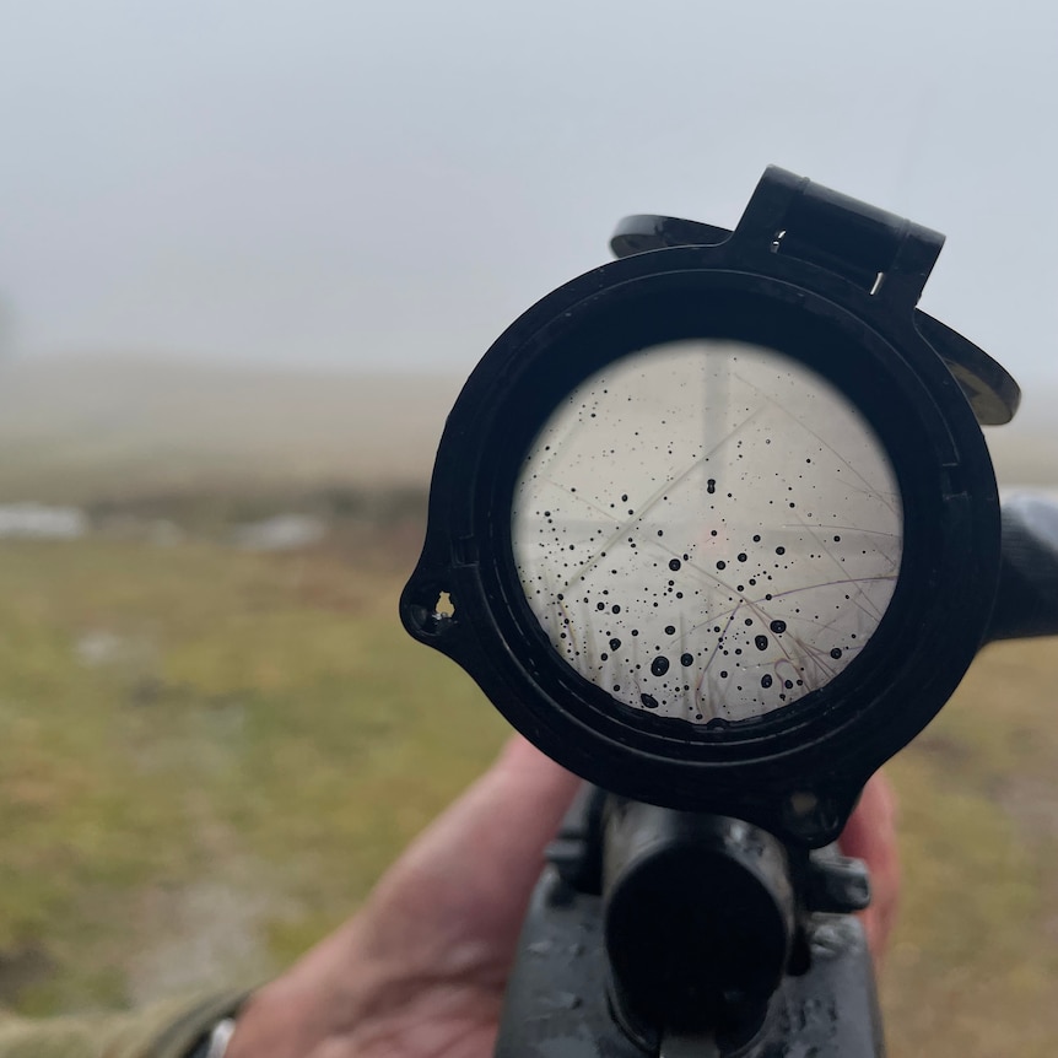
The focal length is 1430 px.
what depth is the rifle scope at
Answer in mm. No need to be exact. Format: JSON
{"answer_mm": 128}
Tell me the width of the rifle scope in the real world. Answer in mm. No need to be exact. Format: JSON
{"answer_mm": 51}
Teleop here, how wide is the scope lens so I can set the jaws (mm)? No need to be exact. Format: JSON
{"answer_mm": 35}
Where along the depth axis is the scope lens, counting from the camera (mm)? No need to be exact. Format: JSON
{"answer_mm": 128}
